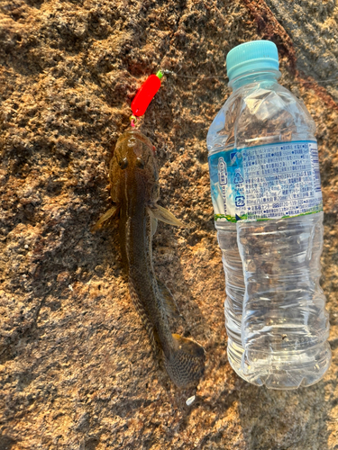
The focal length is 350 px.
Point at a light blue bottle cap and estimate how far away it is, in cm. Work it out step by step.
Location: (251, 58)
Edges: (226, 65), (277, 51)
Size in pixels = √((277 − 226)² + (65 − 51)²) = 53 px
True size ≈ 2.9 cm
Depth = focal length × true size / size in pixels = 350 × 2.9 / 53 = 19.2 cm
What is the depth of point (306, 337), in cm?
22.4
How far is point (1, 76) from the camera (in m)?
0.178
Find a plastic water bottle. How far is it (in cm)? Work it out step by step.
Location: (269, 224)
Edges: (252, 43), (282, 386)
Size in pixels = √((282 − 252)² + (386 − 43)²) = 344 px
True size ≈ 22.0 cm
Depth = focal length × true size / size in pixels = 350 × 22.0 / 344 = 22.4 cm
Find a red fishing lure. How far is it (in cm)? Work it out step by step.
Location: (146, 94)
Edges: (133, 114), (159, 71)
Size in pixels = √((159 − 133)² + (114 − 71)²) = 50 px
True size ≈ 2.9 cm
Depth = focal length × true size / size in pixels = 350 × 2.9 / 50 = 20.3 cm
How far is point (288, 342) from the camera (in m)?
0.223
